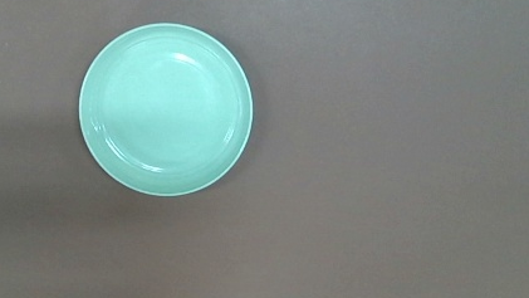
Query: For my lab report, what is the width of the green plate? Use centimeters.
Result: The width across the green plate works out to 19.7 cm.
